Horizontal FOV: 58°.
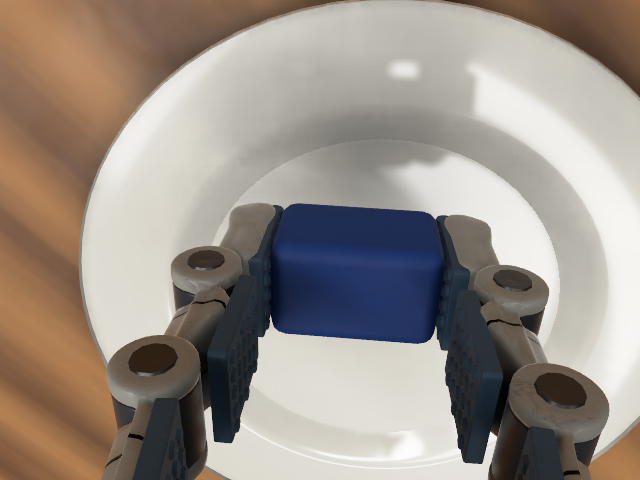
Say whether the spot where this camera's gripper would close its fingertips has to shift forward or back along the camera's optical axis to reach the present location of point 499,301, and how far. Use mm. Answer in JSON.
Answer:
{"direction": "back", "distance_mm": 24}

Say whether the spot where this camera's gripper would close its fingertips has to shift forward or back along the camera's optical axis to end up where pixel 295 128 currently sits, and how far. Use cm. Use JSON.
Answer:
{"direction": "forward", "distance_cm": 3.5}

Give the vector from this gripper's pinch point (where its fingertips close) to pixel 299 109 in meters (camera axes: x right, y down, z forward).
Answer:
(-0.014, -0.049, 0.030)

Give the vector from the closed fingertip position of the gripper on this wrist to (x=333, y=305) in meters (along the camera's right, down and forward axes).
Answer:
(-0.005, 0.005, -0.004)

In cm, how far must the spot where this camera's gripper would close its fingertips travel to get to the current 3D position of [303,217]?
2.0

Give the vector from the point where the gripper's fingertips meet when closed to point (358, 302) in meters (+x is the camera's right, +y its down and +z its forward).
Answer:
(0.000, 0.004, -0.005)

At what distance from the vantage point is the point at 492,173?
0.600 ft

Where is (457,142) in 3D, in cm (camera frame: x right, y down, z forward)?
(4.2, -3.0, 17.6)

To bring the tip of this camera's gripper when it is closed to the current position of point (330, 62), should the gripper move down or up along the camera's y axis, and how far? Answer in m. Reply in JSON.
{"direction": "up", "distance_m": 0.060}

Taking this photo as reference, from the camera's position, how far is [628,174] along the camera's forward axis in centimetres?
17.1

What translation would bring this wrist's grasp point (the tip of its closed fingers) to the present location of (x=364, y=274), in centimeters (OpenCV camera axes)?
(0.1, -0.3, -0.9)

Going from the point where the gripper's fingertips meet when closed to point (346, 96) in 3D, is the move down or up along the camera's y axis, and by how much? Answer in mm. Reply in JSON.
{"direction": "up", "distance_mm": 52}

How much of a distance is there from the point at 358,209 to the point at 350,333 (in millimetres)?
31

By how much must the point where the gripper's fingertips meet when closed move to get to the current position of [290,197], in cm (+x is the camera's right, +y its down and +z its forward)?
(-1.8, -2.5, 5.4)

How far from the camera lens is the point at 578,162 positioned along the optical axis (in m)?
0.171

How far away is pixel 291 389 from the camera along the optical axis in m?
0.234

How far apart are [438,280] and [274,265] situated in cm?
3.7

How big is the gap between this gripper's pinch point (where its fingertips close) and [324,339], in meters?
0.086

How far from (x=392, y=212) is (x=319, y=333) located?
3.5cm

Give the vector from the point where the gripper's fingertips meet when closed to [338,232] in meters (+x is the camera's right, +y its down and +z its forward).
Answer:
(-0.004, -0.012, -0.004)
